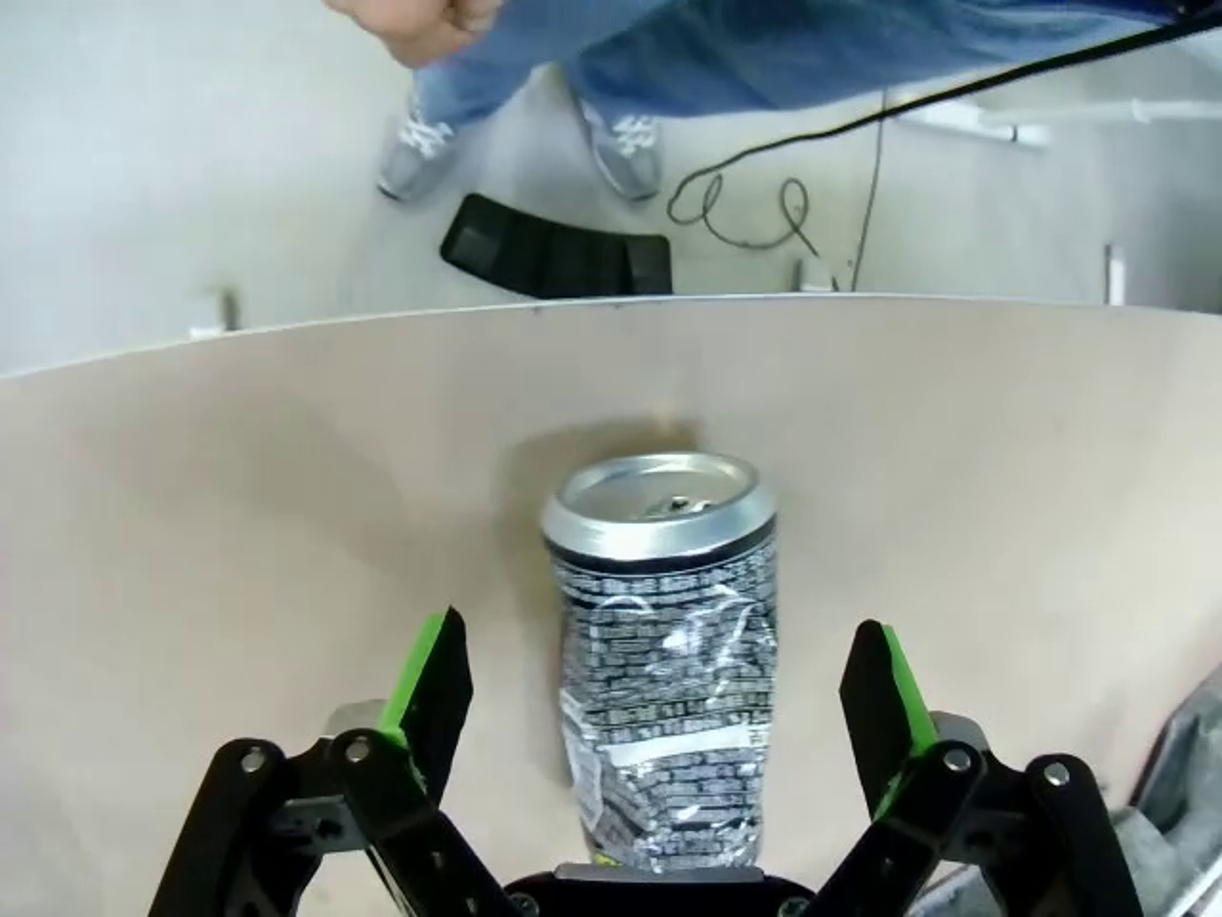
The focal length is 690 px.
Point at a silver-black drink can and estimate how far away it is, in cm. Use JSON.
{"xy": [659, 539], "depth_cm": 13.1}
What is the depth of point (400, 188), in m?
0.823
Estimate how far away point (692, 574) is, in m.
0.133
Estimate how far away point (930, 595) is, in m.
0.221
